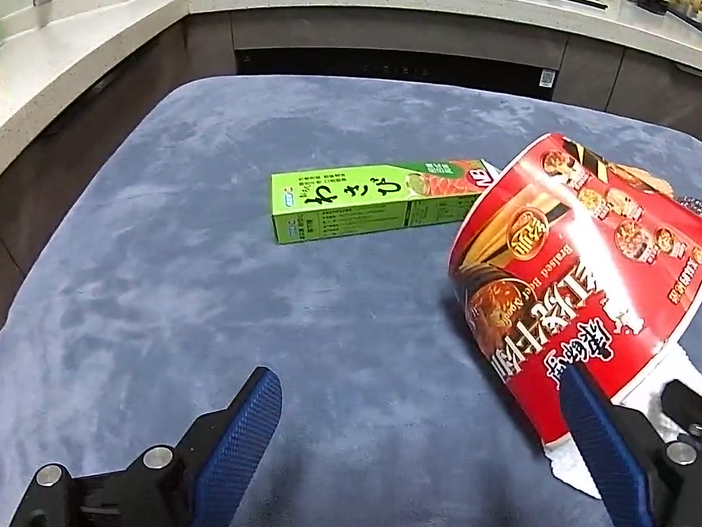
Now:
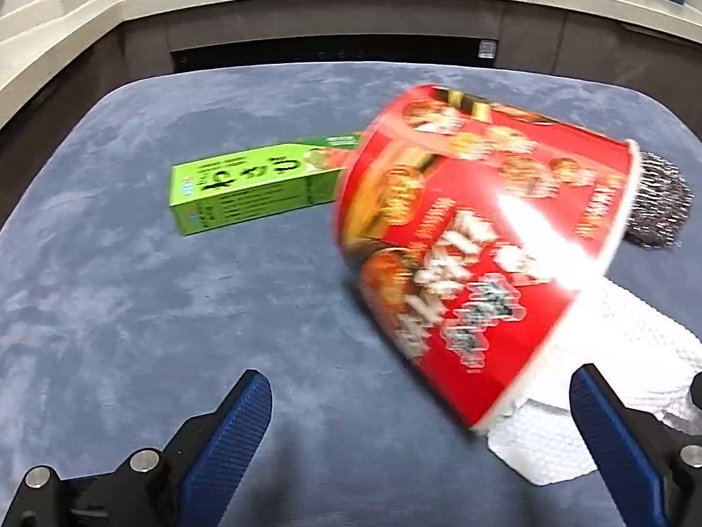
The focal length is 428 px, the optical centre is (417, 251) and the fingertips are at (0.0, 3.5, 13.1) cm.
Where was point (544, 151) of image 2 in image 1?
[648, 218]
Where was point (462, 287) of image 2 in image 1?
[569, 325]
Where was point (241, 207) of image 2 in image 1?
[340, 223]
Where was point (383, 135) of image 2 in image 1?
[521, 178]
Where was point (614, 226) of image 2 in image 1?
[696, 297]
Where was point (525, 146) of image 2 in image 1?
[635, 212]
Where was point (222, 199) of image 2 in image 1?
[324, 214]
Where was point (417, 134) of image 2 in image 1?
[551, 183]
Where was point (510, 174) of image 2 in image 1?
[623, 236]
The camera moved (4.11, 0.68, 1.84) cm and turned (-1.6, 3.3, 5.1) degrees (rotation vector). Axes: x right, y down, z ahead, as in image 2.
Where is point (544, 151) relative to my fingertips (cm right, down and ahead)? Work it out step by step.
In image 1: (648, 218)
Lens distortion: too large to triangulate
Estimated depth: about 15.5 cm
Right of the camera: about 4.8 cm
Down from the camera: about -3.8 cm
From the fingertips = (right, down, depth) - fingertips = (4.8, -3.8, 15.5) - (0.0, 3.5, 13.1) = (4.8, -7.3, 2.4) cm
Would the fingertips close on that exact spot? no
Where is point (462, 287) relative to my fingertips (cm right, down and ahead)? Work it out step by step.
In image 1: (569, 325)
Lens distortion: too large to triangulate
Estimated depth: about 14.9 cm
Right of the camera = (x - centre x) * depth / focal length = (462 - 417) * 14.9 / 428 = 1.6 cm
Down from the camera = (y - centre y) * depth / focal length = (287 - 251) * 14.9 / 428 = 1.3 cm
From the fingertips = (right, down, depth) - fingertips = (1.6, 1.3, 14.9) - (0.0, 3.5, 13.1) = (1.6, -2.2, 1.8) cm
Would the fingertips close on that exact spot? no
